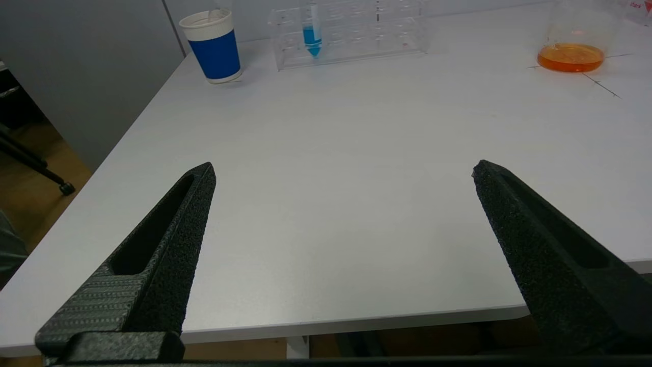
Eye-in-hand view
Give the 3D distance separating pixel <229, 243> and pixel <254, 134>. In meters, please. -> Roughly 0.16 meters in a straight line.
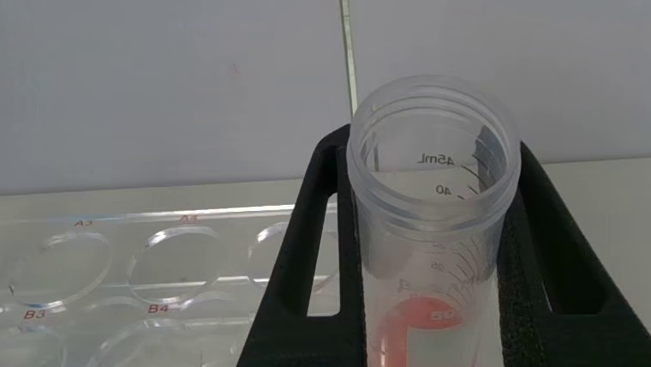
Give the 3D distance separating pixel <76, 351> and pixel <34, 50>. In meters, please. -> Roughly 0.14 meters in a straight line.
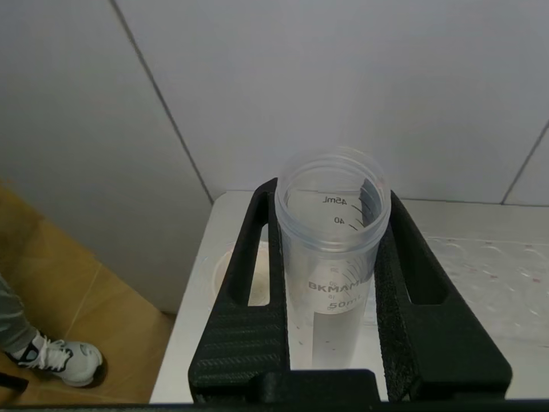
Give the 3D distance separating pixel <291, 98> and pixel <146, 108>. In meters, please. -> Roughly 0.18 meters in a straight line.
